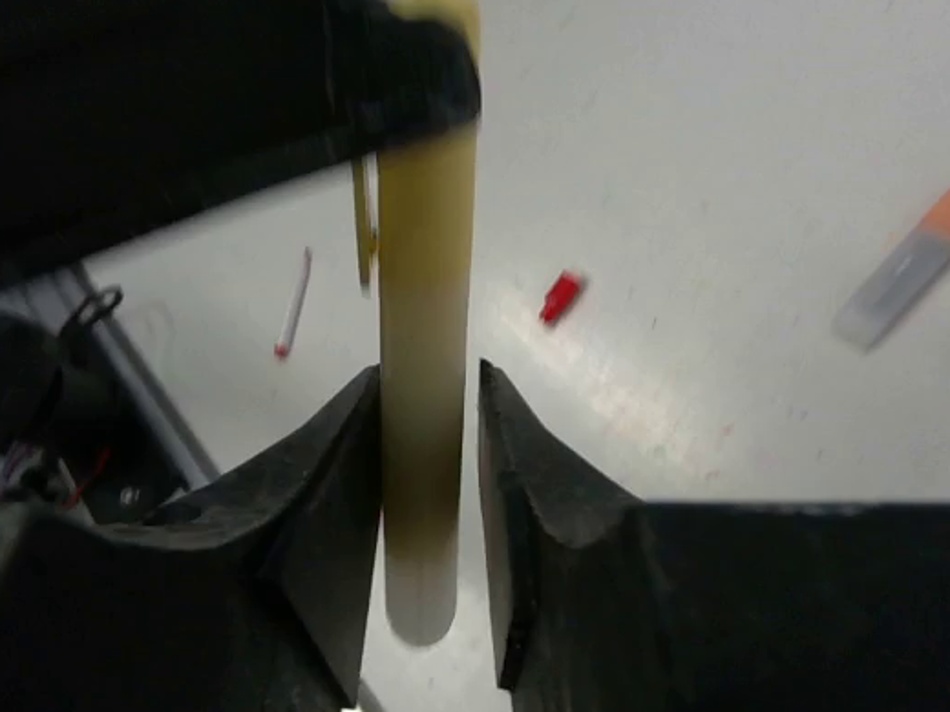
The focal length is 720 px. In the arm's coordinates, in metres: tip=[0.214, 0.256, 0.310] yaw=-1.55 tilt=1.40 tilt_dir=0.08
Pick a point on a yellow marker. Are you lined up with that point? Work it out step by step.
Yellow marker: at (426, 300)
Where the gripper would land if lowered vertically: (430, 382)
Error right in the picture ≈ 0.016 m
Error up in the picture ≈ -0.004 m
Picture right, in the arm's axes = (cos(yaw), sin(yaw)) = (cos(-1.55), sin(-1.55)) = (0.021, -1.000)
Picture up, in the arm's axes = (-sin(yaw), cos(yaw)) = (1.000, 0.021)
Move = error right × picture right + error up × picture up = 0.016 × (0.021, -1.000) + (-0.004) × (1.000, 0.021) = (-0.004, -0.016) m
Goal = tip + move = (0.214, 0.256) + (-0.004, -0.016) = (0.210, 0.240) m
Length of the move = √((-0.004)² + (-0.016)²) = 0.016 m
Lined up (within 0.02 m)? 0.016 < 0.02, so yes
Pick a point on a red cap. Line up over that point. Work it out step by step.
Red cap: at (561, 296)
Where the gripper would land if lowered vertically: (430, 382)
Error right in the picture ≈ -0.026 m (measured in the arm's xy plane; from this camera angle, the point appears right of the landing spot)
Error up in the picture ≈ 0.169 m
Picture right, in the arm's axes = (cos(yaw), sin(yaw)) = (cos(-1.55), sin(-1.55)) = (0.021, -1.000)
Picture up, in the arm's axes = (-sin(yaw), cos(yaw)) = (1.000, 0.021)
Move = error right × picture right + error up × picture up = -0.026 × (0.021, -1.000) + 0.169 × (1.000, 0.021) = (0.168, 0.030) m
Goal = tip + move = (0.214, 0.256) + (0.168, 0.030) = (0.382, 0.286) m
Length of the move = √(0.168² + 0.030²) = 0.171 m
Lined up before the move (within 0.02 m)? 0.171 ≥ 0.02, so no
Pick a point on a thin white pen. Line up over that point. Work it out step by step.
Thin white pen: at (293, 303)
Where the gripper would land if lowered vertically: (430, 382)
Error right in the picture ≈ -0.233 m
Error up in the picture ≈ 0.204 m
Picture right, in the arm's axes = (cos(yaw), sin(yaw)) = (cos(-1.55), sin(-1.55)) = (0.021, -1.000)
Picture up, in the arm's axes = (-sin(yaw), cos(yaw)) = (1.000, 0.021)
Move = error right × picture right + error up × picture up = -0.233 × (0.021, -1.000) + 0.204 × (1.000, 0.021) = (0.199, 0.237) m
Goal = tip + move = (0.214, 0.256) + (0.199, 0.237) = (0.413, 0.493) m
Length of the move = √(0.199² + 0.237²) = 0.309 m
Lined up before the move (within 0.02 m)? 0.309 ≥ 0.02, so no
